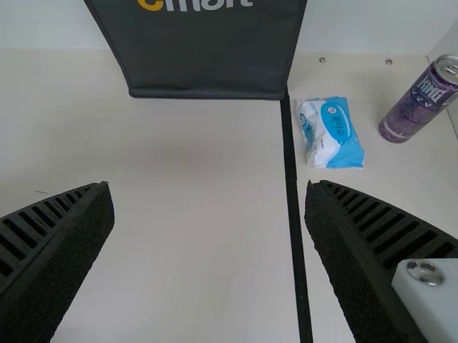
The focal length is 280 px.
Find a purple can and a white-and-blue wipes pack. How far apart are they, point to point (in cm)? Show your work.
Purple can: at (422, 99), depth ≈ 40.5 cm
White-and-blue wipes pack: at (333, 132), depth ≈ 44.5 cm
Difference in the image plane ≈ 12.5 cm
Depth difference = 44.5 - 40.5 = 4.0 cm
Straight-line distance = √(difference in the image plane² + depth difference²) = √(12.5² + 4.0²) = 13.1 cm
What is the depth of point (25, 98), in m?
0.537
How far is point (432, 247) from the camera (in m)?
0.072
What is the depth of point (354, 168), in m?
0.481
